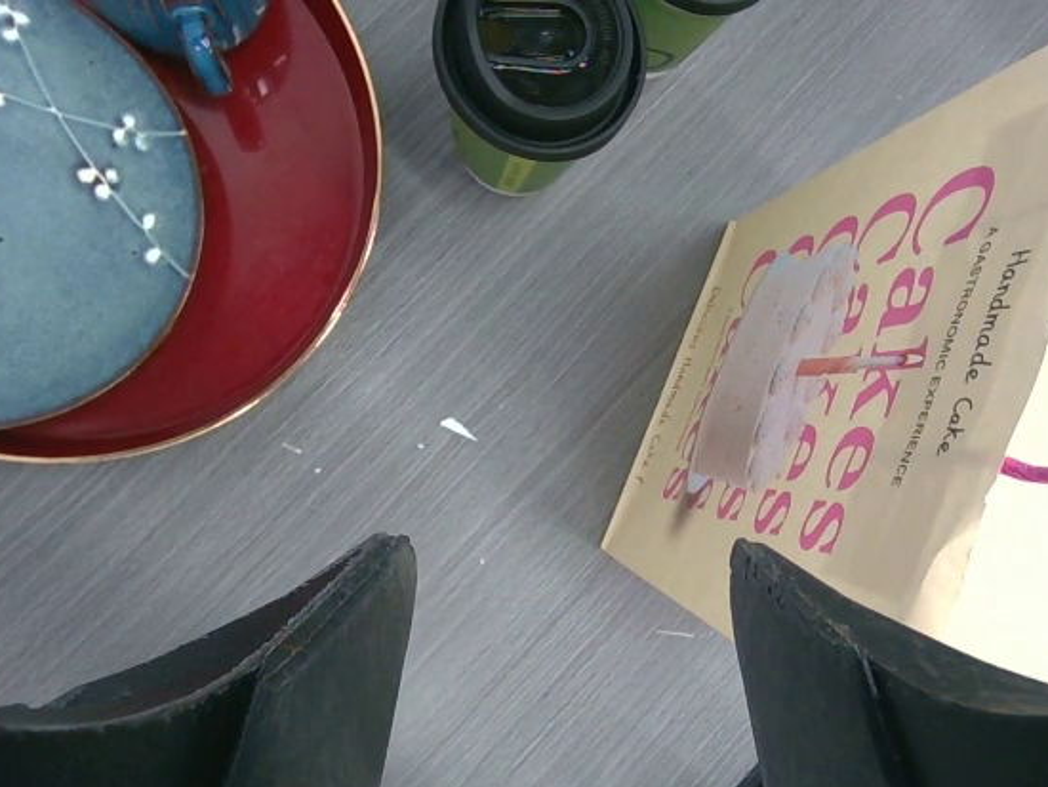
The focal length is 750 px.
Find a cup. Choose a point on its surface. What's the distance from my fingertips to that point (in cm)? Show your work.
Where the fingertips would meet: at (569, 553), depth ~ 14.9 cm
Cup: at (540, 77), depth ~ 29.6 cm
Forward = object depth - fingertip depth = 29.6 - 14.9 = 14.7 cm
Right of the fingertips ~ -1.5 cm
Down from the fingertips ~ -17.1 cm
Distance = sqrt(forward**2 + right**2 + down**2) = sqrt(14.7**2 + (-1.5)**2 + (-17.1)**2) = 22.6 cm
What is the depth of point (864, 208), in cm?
29.2
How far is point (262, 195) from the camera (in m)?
0.383
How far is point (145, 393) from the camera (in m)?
0.372
